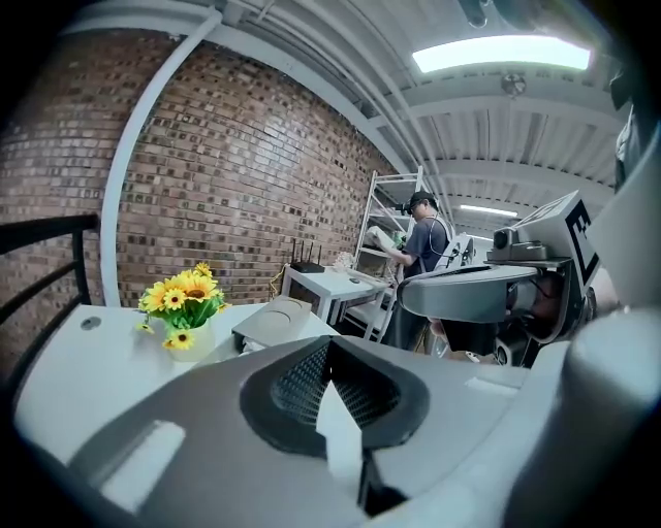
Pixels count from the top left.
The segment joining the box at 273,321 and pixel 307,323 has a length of 6.7 inches.
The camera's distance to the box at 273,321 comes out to 14.1 inches.
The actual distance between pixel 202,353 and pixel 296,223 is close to 46.2 inches.
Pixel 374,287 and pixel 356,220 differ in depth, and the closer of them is pixel 374,287.
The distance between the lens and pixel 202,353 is 9.5 inches.
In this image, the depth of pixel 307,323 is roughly 19.9 inches.
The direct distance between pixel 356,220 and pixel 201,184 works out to 60.3 inches.
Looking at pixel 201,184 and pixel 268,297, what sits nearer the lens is pixel 201,184.
